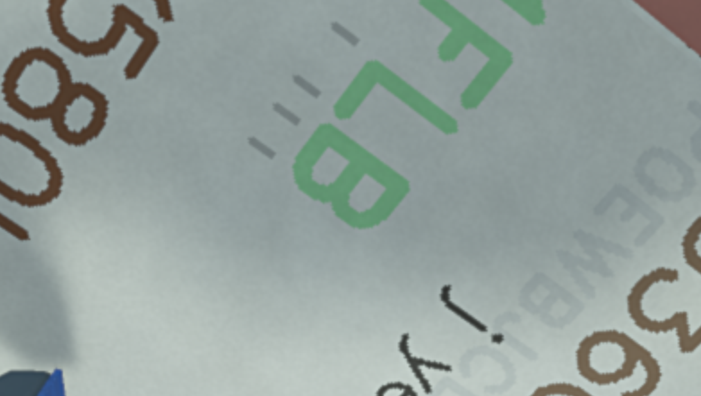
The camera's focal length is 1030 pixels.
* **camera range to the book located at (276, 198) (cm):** 13.6
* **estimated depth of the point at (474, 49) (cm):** 12.8
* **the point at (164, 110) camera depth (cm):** 13.3
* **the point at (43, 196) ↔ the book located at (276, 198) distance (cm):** 3.1
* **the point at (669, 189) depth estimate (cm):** 13.2
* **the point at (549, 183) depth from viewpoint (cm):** 13.3
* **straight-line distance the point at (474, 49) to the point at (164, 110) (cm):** 4.0
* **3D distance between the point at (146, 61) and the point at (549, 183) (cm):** 5.3
